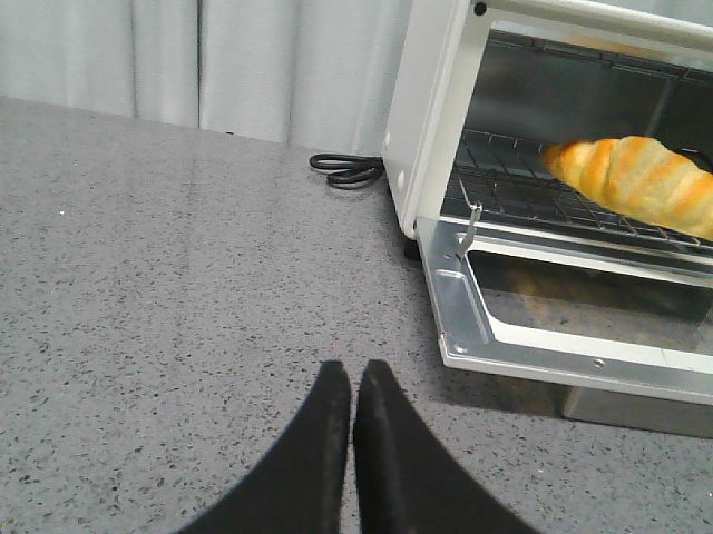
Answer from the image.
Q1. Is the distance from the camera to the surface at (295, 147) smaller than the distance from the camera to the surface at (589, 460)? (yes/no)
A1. no

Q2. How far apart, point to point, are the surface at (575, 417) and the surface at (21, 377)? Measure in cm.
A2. approximately 27.7 centimeters

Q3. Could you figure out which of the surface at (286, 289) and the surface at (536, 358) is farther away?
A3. the surface at (286, 289)

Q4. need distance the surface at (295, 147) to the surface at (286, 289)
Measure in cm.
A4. approximately 33.0 centimeters

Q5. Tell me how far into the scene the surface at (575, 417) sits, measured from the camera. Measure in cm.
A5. approximately 29.4 centimeters

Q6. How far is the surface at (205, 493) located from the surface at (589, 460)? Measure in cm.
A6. approximately 18.3 centimeters

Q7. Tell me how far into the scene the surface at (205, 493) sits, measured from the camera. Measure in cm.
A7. approximately 21.8 centimeters

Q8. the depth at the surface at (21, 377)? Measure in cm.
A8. approximately 25.5 centimeters

